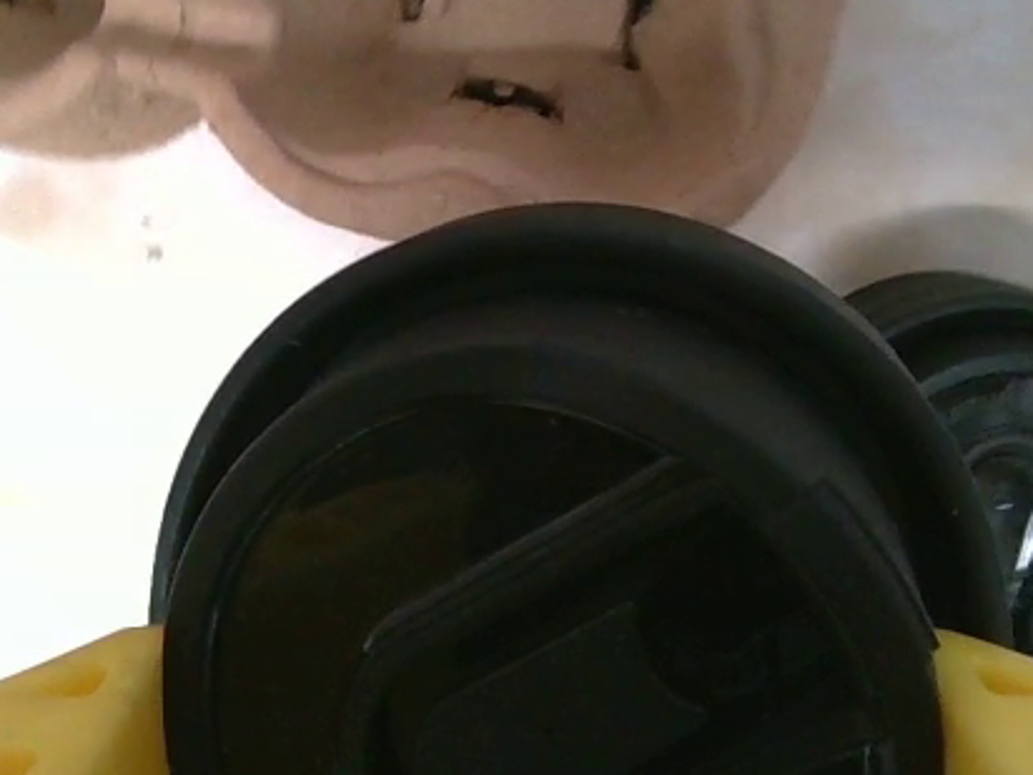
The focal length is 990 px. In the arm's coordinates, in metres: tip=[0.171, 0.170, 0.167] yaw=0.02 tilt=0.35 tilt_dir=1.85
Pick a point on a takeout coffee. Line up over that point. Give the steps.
Takeout coffee: at (535, 633)
Spot straight below the gripper: (541, 689)
Error right in the image ≈ 0.000 m
Error up in the image ≈ 0.010 m
Image right, in the arm's axes = (cos(yaw), sin(yaw)) = (cos(0.02), sin(0.02)) = (1.000, 0.020)
Image up, in the arm's axes = (-sin(yaw), cos(yaw)) = (-0.020, 1.000)
Move = error right × image right + error up × image up = 0.000 × (1.000, 0.020) + 0.010 × (-0.020, 1.000) = (0.000, 0.010) m
Target = tip + move = (0.171, 0.170) + (0.000, 0.010) = (0.171, 0.180) m
Length of the move = √(0.000² + 0.010²) = 0.010 m
Lined up before the move (within 0.02 m)? 0.010 < 0.02, so yes
